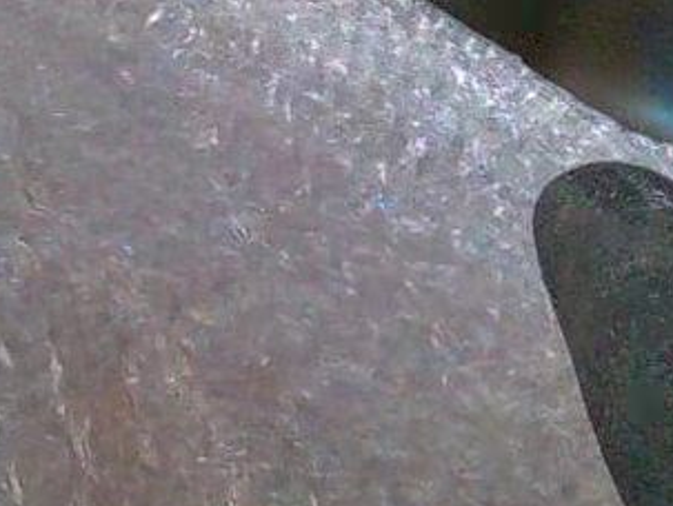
Between the surface at (27, 271) and the surface at (643, 256), the distance is four inches.
Of the surface at (643, 256) and the surface at (45, 245), the one sitting further away is the surface at (45, 245).
The surface at (256, 147) lies at roughly seven inches from the camera.
The photo places the surface at (47, 216) at a depth of six inches.
